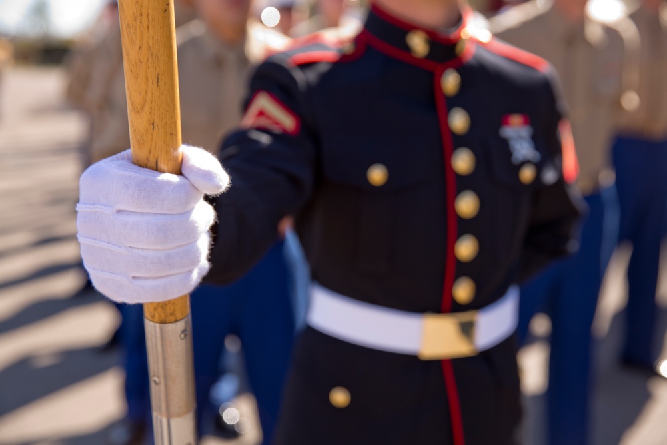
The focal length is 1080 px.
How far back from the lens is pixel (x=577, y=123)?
Looking through the camera, pixel (x=577, y=123) is about 6.9 feet away.

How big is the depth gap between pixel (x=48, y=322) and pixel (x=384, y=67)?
The extra depth of pixel (x=48, y=322) over pixel (x=384, y=67) is 5.5 feet.

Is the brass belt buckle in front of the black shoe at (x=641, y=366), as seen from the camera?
yes

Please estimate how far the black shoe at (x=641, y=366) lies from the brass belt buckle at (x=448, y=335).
The estimated distance from the brass belt buckle at (x=448, y=335) to the black shoe at (x=641, y=366) is 4.9 feet.

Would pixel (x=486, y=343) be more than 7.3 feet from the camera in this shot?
no

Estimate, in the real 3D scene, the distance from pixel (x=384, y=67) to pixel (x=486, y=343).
Between pixel (x=384, y=67) and pixel (x=486, y=343), the distance is 1.1 feet.

